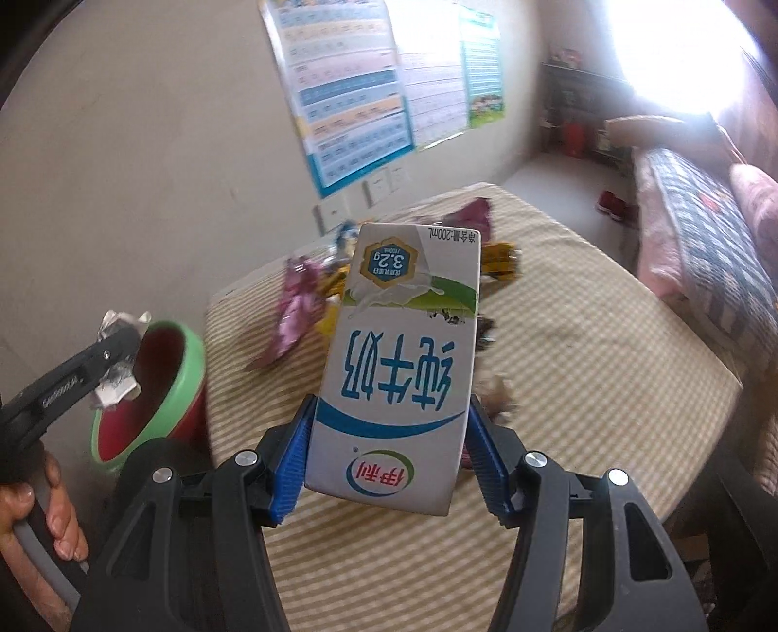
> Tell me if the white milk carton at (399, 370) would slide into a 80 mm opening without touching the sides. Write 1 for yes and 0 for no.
1
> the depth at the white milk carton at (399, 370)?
0.099 m.
